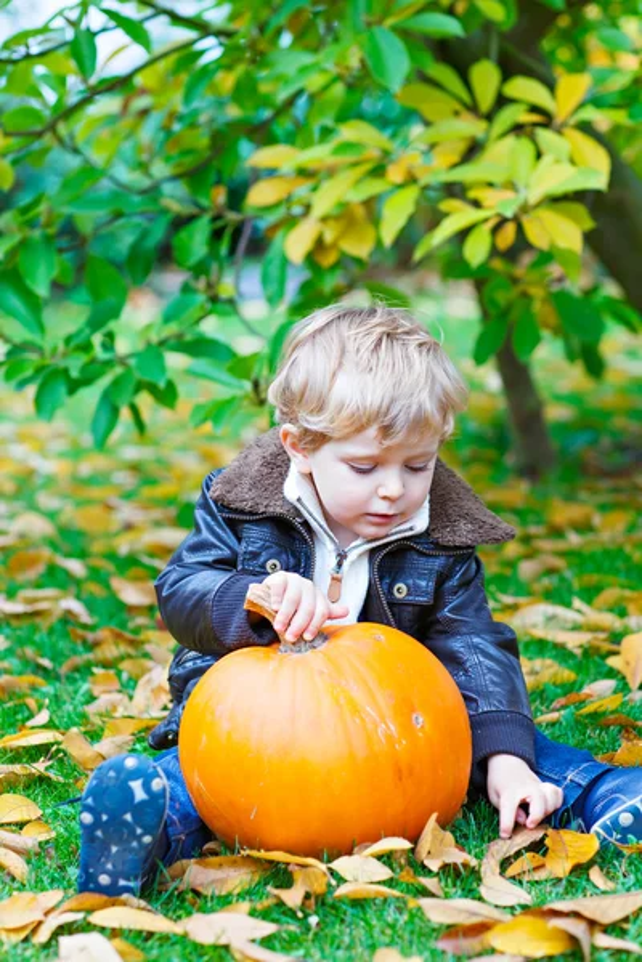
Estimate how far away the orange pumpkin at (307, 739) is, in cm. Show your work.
Opposite edges: (177, 741), (471, 739)
Physical span ≈ 20.2 cm
Apparent span = √((471 − 177)² + (741 − 739)²) = 294 px
Focal length ≈ 2170 px
Depth = focal length × physical span ÷ apparent span = 2170 × 20.2 ÷ 294 = 149.1 cm
